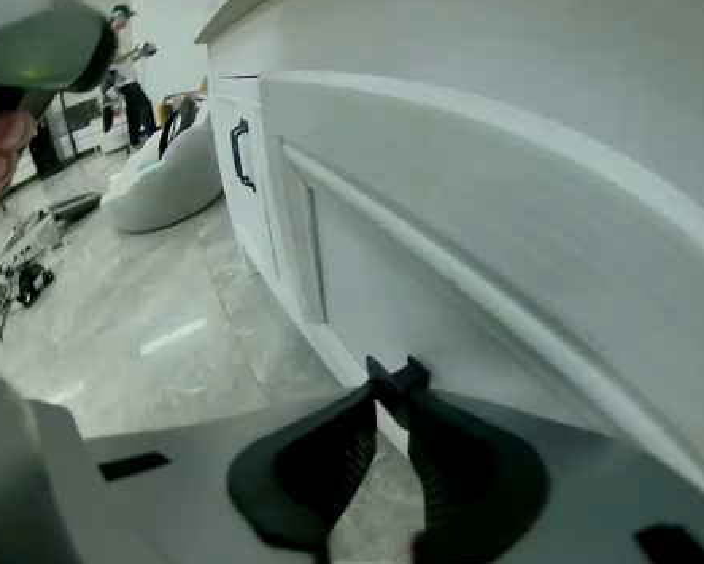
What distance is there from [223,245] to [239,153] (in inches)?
29.08

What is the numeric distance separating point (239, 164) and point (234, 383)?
58.4 centimetres

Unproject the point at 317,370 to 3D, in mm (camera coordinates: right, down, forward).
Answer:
(-104, 253, 675)

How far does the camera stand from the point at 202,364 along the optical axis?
2.330 ft

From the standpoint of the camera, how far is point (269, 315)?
31.67 inches

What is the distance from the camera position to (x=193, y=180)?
111.4 cm

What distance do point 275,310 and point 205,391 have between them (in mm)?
333

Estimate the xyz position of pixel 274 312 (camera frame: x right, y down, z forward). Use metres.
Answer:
(-0.263, 0.101, 0.811)

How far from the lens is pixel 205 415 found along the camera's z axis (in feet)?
1.996

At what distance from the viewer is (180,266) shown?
99.4 centimetres

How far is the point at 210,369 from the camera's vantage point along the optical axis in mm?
699

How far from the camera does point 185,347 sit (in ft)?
2.463

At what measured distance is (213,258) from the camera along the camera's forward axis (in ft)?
3.296

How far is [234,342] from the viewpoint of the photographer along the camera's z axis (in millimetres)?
754

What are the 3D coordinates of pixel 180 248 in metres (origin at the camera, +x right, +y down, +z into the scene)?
(-0.826, -0.151, 1.064)
